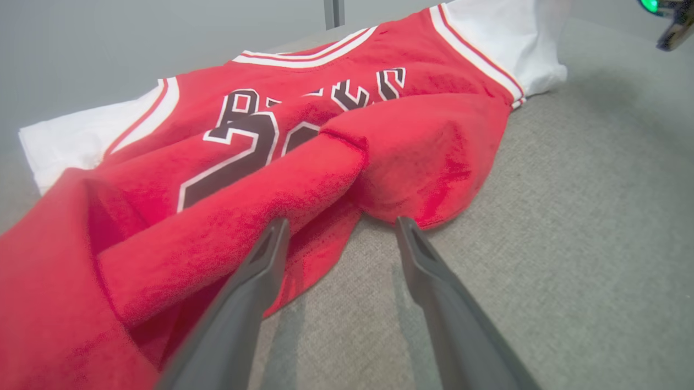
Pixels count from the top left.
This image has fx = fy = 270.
Operator: In the actual world, the point at (621, 324) is how far from the point at (437, 161)?
Robot: Roughly 11.3 cm in a straight line.
Operator: farther from camera: the point at (370, 190) or the point at (618, 143)?
Robot: Looks like the point at (618, 143).
Operator: Could you estimate how far the point at (621, 324) is from the camera?
Robot: The camera is 12.2 cm from the point at (621, 324).
Operator: Report the depth value at the point at (586, 183).
Robot: Around 16.6 cm.
Operator: Let me know the depth of the point at (282, 149).
Robot: Estimated at 15.3 cm.
